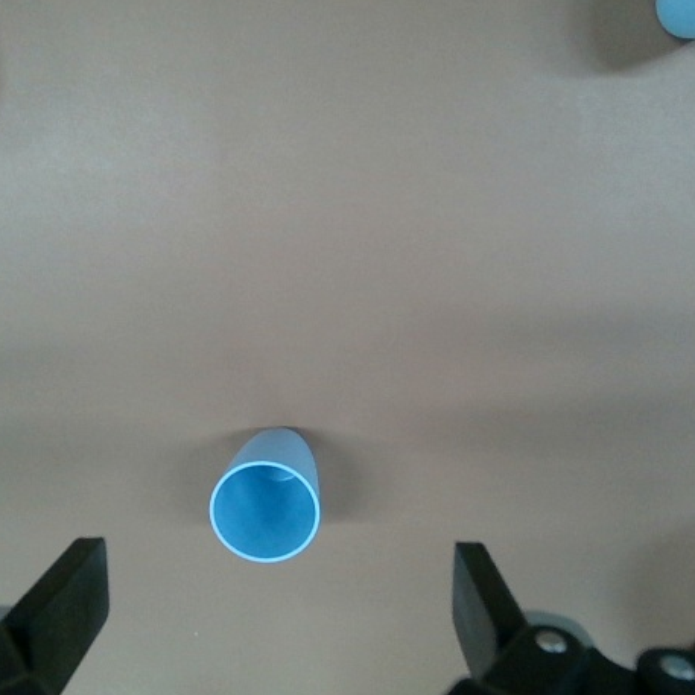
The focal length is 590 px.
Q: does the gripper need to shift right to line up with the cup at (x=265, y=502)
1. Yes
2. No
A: 2.
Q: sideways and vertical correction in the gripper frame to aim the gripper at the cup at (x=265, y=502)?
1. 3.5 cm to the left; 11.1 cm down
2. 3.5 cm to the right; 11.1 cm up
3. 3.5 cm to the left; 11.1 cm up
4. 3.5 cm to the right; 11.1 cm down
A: 1.
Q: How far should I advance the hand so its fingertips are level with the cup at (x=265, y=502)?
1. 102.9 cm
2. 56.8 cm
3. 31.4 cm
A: 3.
